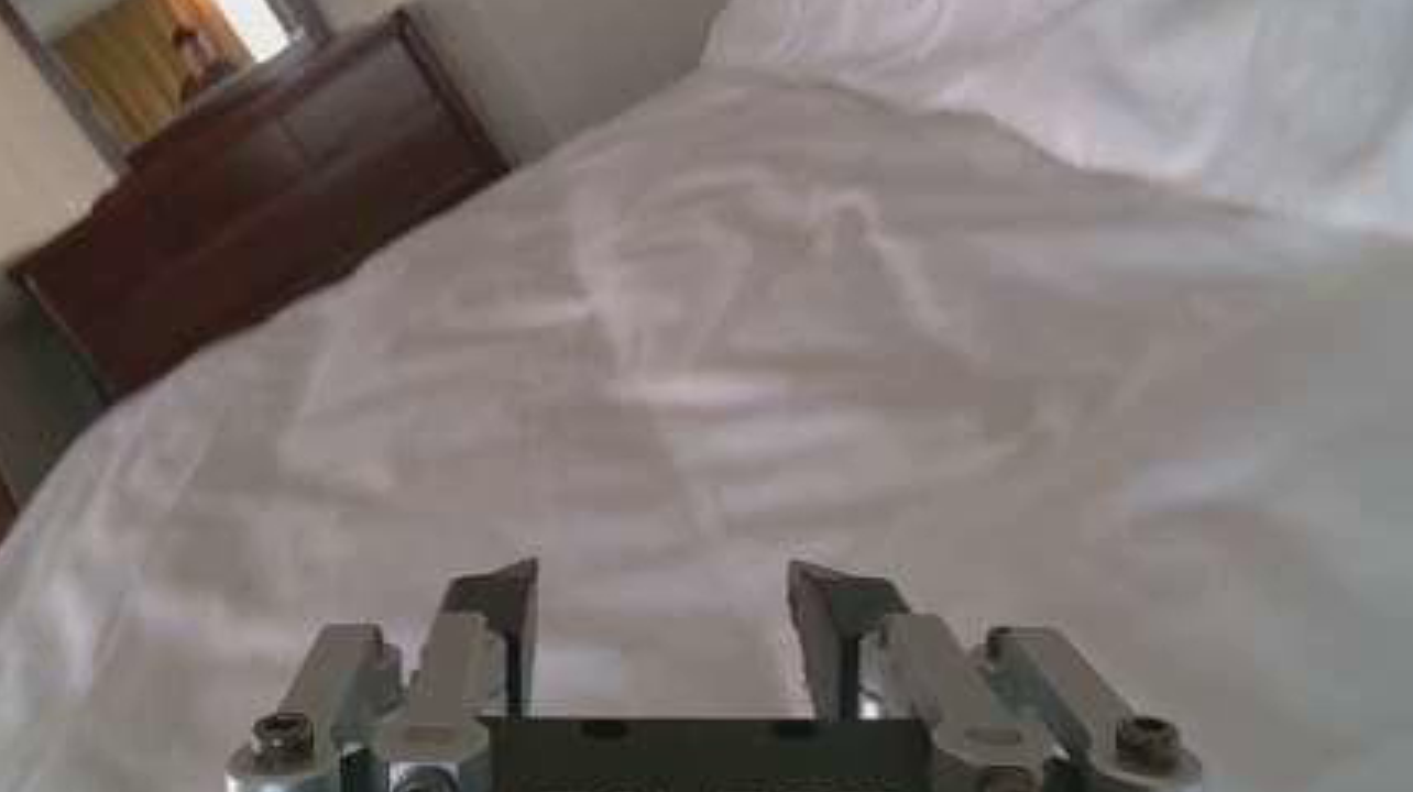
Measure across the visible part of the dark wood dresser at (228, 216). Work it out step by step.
Physical span ≈ 113.4 cm
Opposite edges: (58, 324), (446, 79)
Apparent span = √((446 − 58)² + (324 − 79)²) = 459 px
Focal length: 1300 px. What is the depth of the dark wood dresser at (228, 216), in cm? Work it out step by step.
Distance = focal length × physical span ÷ apparent span = 1300 × 113.4 ÷ 459 = 321.2 cm
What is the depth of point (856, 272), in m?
0.694
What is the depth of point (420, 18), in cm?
350.3
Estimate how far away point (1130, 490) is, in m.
0.392
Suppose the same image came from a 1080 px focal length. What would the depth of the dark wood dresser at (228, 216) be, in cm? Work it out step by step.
Distance = focal length × physical span ÷ apparent span = 1080 × 113.4 ÷ 459 = 266.8 cm
